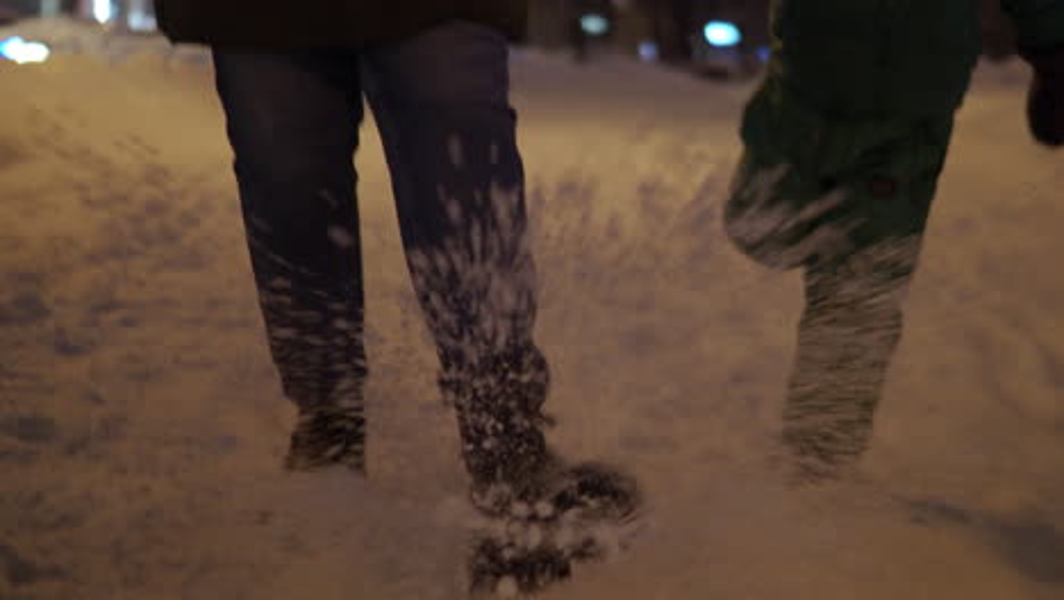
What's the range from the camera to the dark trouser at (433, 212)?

The depth of the dark trouser at (433, 212) is 2.12 m.

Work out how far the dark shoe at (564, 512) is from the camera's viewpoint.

The estimated depth of the dark shoe at (564, 512) from the camera is 2.15 m.

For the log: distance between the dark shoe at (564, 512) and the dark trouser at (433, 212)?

distance from the dark shoe at (564, 512) to the dark trouser at (433, 212) is roughly 0.48 m

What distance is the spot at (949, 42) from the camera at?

Looking through the camera, the spot at (949, 42) is about 2.30 m away.

